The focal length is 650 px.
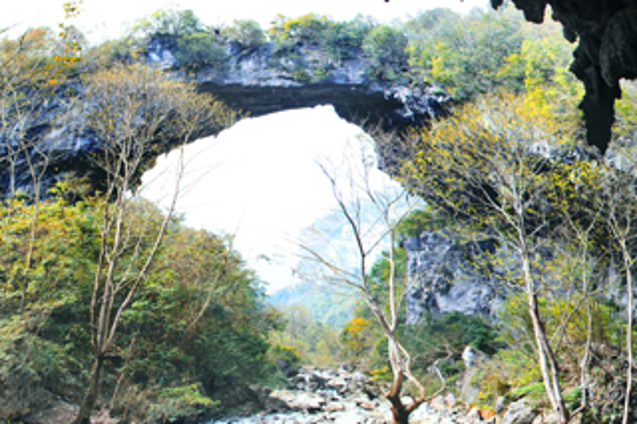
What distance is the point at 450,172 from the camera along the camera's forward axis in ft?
64.4

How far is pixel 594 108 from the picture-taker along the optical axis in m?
5.59

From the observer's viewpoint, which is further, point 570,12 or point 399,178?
point 399,178

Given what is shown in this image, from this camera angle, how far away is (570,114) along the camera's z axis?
58.3 ft

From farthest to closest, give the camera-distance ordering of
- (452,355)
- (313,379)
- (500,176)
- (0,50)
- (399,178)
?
(313,379), (452,355), (399,178), (500,176), (0,50)

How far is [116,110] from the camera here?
17.4m

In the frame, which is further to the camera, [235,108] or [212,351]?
[235,108]

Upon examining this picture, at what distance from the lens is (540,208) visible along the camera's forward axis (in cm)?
1962

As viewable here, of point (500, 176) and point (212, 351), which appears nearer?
point (500, 176)

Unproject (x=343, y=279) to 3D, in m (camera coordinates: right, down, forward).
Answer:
(0.67, 1.73, 16.83)

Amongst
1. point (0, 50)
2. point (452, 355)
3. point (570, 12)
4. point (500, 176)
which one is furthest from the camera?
point (452, 355)

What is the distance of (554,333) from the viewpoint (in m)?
17.3

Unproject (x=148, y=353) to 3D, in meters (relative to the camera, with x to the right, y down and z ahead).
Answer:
(-5.04, 4.21, 20.07)

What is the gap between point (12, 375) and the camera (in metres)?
16.5

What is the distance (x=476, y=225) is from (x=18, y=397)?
42.6 feet

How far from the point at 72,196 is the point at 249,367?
926 cm

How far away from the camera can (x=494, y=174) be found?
1727cm

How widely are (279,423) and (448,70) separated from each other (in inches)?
522

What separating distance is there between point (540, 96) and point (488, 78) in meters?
3.80

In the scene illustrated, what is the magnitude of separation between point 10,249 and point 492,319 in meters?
16.0

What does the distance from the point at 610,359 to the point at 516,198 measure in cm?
526

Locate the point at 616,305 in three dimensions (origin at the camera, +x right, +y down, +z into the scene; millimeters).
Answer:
(9166, 2869, 19521)

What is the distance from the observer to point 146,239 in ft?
67.0
